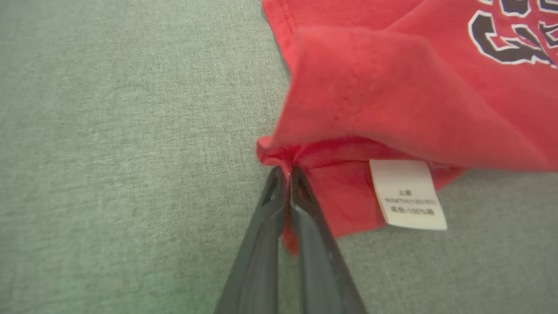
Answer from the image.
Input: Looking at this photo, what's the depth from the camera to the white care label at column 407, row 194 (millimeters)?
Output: 91
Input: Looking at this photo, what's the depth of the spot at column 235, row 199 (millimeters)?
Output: 91
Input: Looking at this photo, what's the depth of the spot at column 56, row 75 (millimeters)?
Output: 111
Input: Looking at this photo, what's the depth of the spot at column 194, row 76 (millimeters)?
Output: 117
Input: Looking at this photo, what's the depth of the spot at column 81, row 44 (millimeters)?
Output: 124
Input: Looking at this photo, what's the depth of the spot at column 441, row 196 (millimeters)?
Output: 103
